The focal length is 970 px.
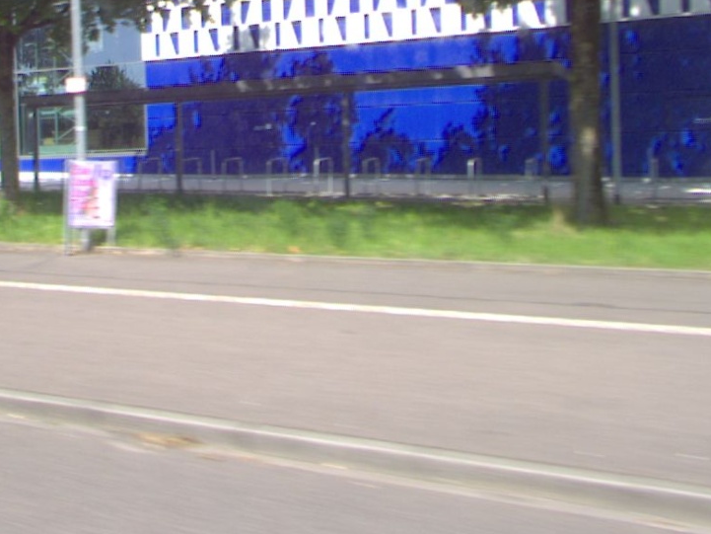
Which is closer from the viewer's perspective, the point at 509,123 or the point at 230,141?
the point at 509,123

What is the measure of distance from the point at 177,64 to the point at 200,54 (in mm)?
978

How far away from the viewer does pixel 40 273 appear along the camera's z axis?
10820 mm

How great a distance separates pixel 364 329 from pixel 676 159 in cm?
2129

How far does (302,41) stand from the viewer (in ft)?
97.8

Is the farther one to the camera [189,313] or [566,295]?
[566,295]

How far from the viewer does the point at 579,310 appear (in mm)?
8810

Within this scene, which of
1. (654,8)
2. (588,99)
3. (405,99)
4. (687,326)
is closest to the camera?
(687,326)

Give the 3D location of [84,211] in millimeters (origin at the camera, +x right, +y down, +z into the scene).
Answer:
(-3655, -695, 12699)

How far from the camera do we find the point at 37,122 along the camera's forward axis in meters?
24.6

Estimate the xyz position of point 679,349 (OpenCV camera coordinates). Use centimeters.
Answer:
(219, 53, 728)

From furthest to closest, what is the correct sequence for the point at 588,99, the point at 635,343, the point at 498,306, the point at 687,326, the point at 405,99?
the point at 405,99 > the point at 588,99 > the point at 498,306 > the point at 687,326 > the point at 635,343

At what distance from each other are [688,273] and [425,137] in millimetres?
19127

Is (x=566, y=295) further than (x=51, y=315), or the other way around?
(x=566, y=295)

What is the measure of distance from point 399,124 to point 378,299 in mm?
20418

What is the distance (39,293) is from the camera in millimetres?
9520

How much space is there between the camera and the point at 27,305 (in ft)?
29.3

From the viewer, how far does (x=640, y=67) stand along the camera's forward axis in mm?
27201

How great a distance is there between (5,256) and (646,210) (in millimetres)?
12429

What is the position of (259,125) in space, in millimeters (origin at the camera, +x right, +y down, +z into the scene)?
(-3036, -4292, 30515)

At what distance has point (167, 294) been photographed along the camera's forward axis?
9618 mm

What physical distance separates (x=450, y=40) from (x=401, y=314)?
69.5 ft

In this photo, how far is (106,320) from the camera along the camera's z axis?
8.27m
